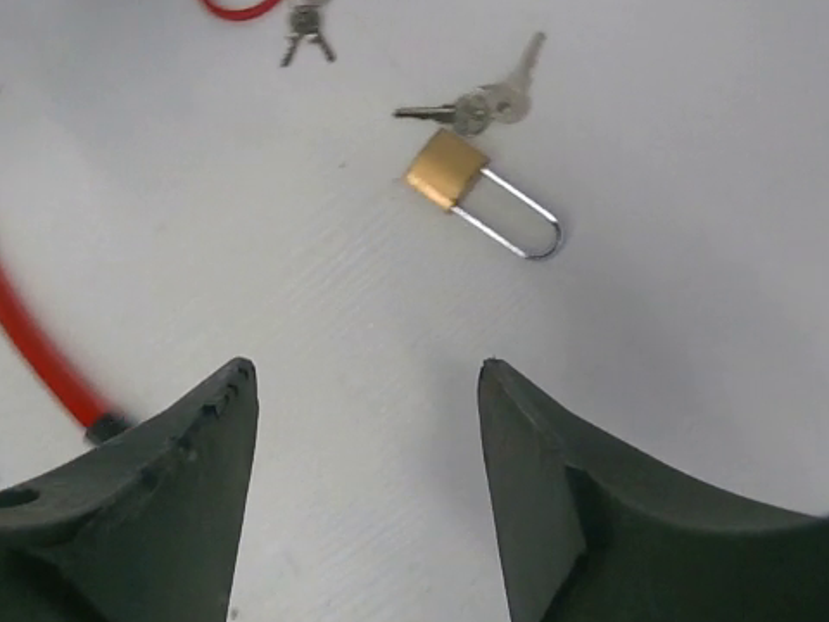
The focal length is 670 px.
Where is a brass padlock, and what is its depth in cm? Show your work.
Location: (448, 166)
Edge pixels: (420, 150), (557, 250)
Size in pixels = sqrt((557 - 420)^2 + (250 - 150)^2) = 170 px
Actual size ≈ 7.3 cm
Distance from the camera = focal length * actual size / size in pixels = 670 * 7.3 / 170 = 28.8 cm
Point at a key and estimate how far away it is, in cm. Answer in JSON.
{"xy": [508, 97], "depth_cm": 30.1}
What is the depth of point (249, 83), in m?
0.333
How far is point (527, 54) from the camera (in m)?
0.302
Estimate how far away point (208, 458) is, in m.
0.103
